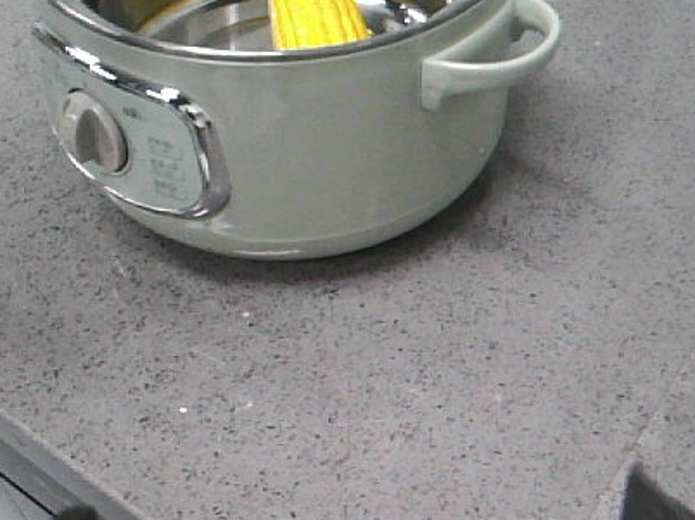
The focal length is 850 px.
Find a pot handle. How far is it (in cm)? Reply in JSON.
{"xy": [446, 76], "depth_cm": 35.9}
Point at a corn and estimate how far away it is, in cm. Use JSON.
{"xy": [312, 11], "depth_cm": 43.7}
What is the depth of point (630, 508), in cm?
11.2
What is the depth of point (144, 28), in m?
0.493
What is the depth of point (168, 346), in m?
0.420
